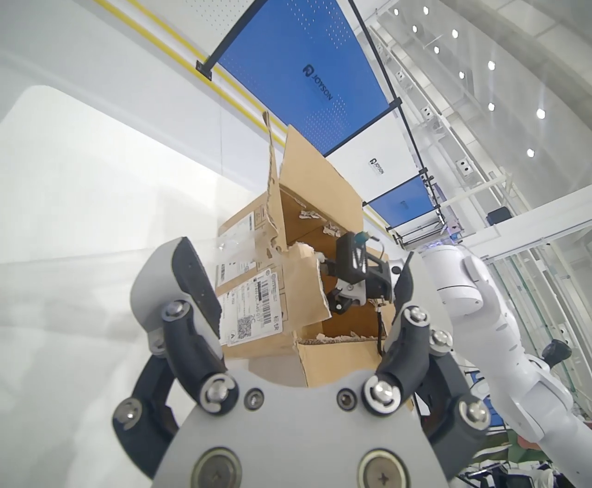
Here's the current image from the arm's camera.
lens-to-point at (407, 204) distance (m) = 4.1
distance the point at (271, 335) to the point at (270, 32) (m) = 2.1
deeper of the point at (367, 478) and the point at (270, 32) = point at (270, 32)
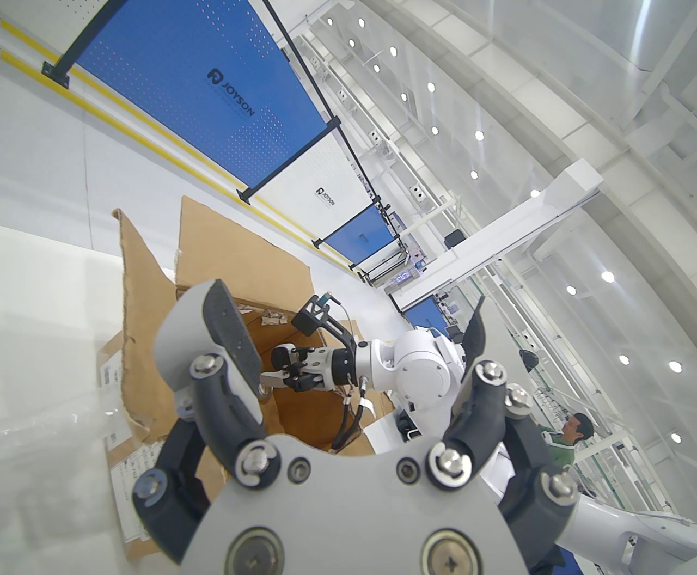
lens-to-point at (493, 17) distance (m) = 4.9
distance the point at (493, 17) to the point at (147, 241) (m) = 7.6
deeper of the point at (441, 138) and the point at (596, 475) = point at (441, 138)
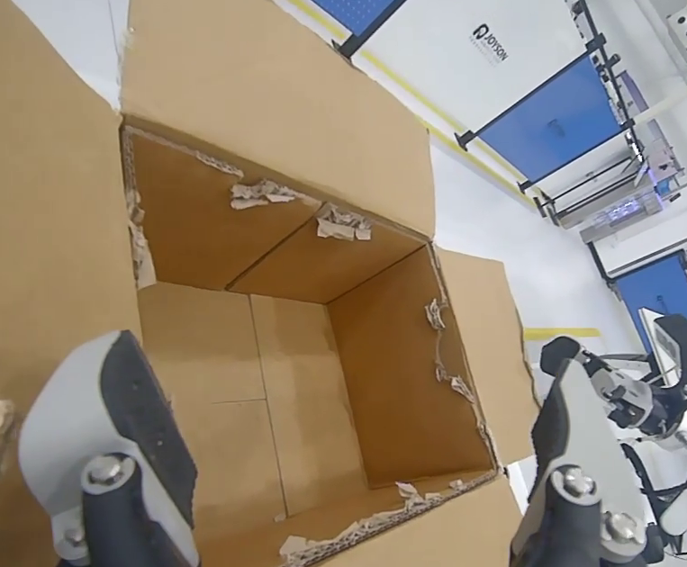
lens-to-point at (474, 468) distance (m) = 0.4
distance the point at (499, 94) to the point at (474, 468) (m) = 3.4
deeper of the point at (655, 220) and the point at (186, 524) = point at (655, 220)
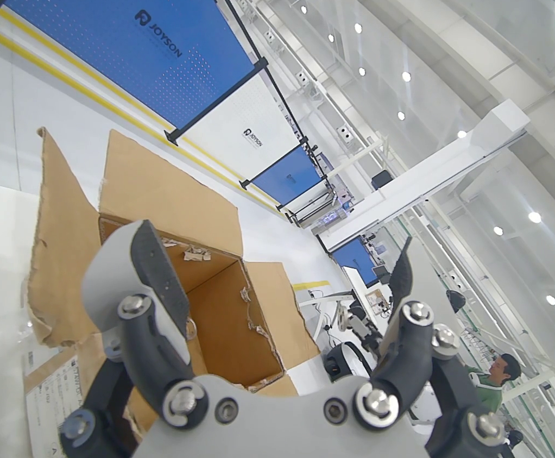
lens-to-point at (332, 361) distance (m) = 2.7
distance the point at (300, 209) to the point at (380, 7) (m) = 5.3
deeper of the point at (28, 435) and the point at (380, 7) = point at (380, 7)
